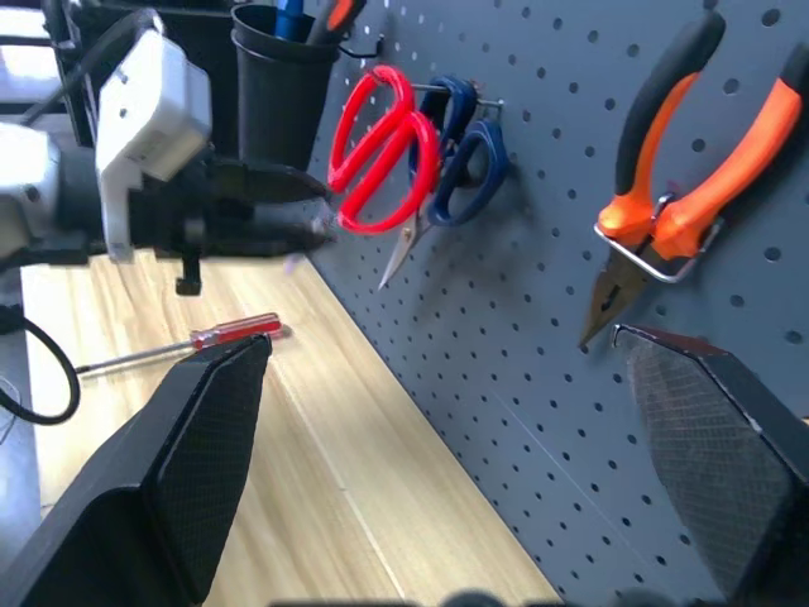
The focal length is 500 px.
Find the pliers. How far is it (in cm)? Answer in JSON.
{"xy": [650, 234], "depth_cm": 20.7}
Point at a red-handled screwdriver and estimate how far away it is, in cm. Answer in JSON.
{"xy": [266, 323], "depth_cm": 48.9}
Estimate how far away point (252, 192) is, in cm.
27.9
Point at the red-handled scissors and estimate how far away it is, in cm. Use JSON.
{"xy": [402, 125], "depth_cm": 26.2}
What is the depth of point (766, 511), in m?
0.06
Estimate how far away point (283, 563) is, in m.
0.33
